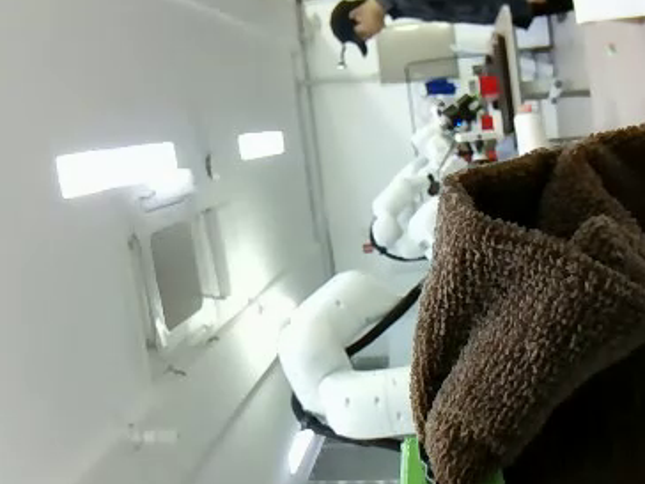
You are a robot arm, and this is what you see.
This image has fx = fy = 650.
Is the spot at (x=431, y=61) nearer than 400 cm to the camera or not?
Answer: no
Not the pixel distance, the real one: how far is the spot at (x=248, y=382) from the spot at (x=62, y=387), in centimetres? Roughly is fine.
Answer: Approximately 193 cm.
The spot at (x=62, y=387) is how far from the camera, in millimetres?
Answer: About 2377 mm from the camera.
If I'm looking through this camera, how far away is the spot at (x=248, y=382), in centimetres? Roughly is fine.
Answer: 420 cm from the camera.
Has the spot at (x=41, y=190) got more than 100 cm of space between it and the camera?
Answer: yes
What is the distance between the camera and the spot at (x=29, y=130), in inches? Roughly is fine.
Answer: The camera is 94 in from the spot at (x=29, y=130).
